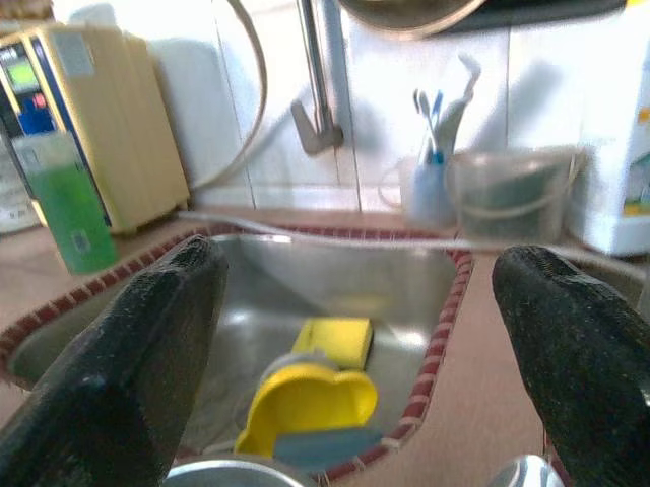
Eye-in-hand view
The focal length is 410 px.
Tell me the distance from the viewpoint to the spot at pixel (462, 325). In mm, please. Answer in JSON. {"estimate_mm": 315}
Which one is deeper in the image, the spot at pixel (316, 19) or the spot at pixel (172, 334)? Answer in JSON. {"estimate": "spot at pixel (316, 19)"}
distance from camera to the spot at pixel (403, 258) in mm? Answer in JSON. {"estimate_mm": 475}
distance camera the spot at pixel (437, 262)
In mm, please. Answer in JSON. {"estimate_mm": 446}
The spot at pixel (287, 280) further away than the spot at pixel (273, 393)? Answer in JSON. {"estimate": true}
how far the spot at pixel (316, 19) from the spot at pixel (437, 262)
In mm, please. Answer in JSON. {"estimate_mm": 329}
